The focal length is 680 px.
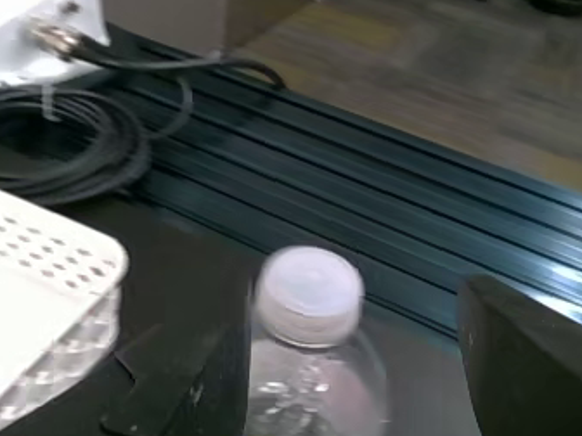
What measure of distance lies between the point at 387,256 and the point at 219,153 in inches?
7.23

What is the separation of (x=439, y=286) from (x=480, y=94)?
2.36 m

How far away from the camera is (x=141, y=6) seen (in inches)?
84.81

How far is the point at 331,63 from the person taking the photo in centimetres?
276.3

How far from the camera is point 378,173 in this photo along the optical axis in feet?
2.01

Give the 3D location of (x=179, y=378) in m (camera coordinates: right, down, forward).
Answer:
(-0.011, 0.016, 0.070)

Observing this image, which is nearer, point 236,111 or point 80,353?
point 80,353

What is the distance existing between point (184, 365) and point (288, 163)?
0.54 metres

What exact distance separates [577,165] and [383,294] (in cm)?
211.2

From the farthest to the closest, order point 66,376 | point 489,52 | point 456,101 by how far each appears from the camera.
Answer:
point 489,52 > point 456,101 > point 66,376

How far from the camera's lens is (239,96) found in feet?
2.27

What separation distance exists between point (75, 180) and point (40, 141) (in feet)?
0.34

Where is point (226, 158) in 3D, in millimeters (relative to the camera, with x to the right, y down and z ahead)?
(-58, -53, 599)

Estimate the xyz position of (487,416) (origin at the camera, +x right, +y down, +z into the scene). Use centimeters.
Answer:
(2.7, 2.7, 9.4)

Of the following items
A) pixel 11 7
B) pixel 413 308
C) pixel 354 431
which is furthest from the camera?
pixel 11 7

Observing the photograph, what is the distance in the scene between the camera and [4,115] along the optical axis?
22.63 inches

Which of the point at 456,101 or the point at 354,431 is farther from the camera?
the point at 456,101

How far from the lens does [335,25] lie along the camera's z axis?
3093 mm

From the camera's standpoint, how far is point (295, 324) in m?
0.17

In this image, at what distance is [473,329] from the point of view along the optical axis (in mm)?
99

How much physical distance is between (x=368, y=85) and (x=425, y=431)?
2.35 meters

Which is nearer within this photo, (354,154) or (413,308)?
(413,308)

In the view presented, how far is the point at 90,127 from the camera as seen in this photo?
580 mm
